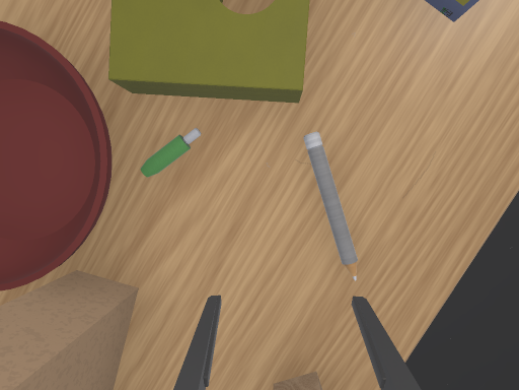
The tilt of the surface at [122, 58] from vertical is 90 deg.
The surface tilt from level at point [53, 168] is 0 deg.
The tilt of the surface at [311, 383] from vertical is 0 deg.
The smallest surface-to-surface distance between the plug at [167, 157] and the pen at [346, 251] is 0.06 metres.
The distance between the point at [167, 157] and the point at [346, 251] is 0.12 metres.
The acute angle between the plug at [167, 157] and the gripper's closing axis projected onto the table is 37 deg.
